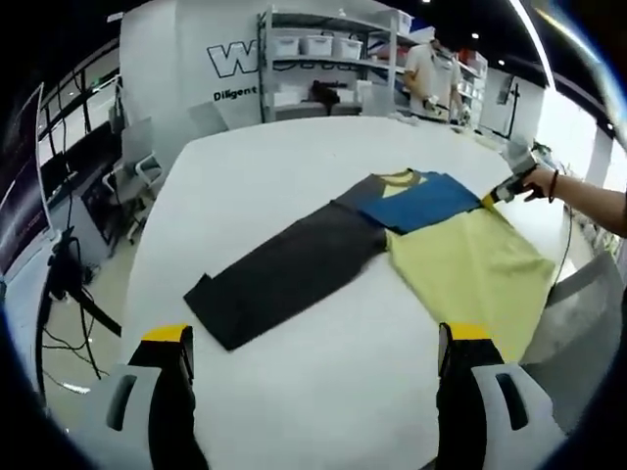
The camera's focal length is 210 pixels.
Prompt: Depth ordering question: the point at (x=329, y=219) in front of the point at (x=342, y=290) relative to the camera?
Response: no

Prompt: The point at (x=467, y=268) is how far from the camera? I need it in centimetres. Digits only.
Response: 24.5

Prompt: From this vantage point, how far off is the point at (x=217, y=207)? I need it in centimetres. Digits only.
Response: 36.3

Prompt: Report the depth value at the point at (x=343, y=343). I need it in centimetres. Digits only.
Response: 18.7

Prompt: Would you say the point at (x=327, y=74) is behind the point at (x=164, y=288), depth-wise, from the camera's view?
Response: yes

Prompt: What's the spatial distance between the point at (x=164, y=288) and the point at (x=342, y=290)? I need it in centimetres. Digits only.
Response: 24.2

Prompt: Roughly how far is the point at (x=329, y=219) from the point at (x=327, y=74) in the actual scene? I need it in centimetres. Digits only.
Response: 284.8

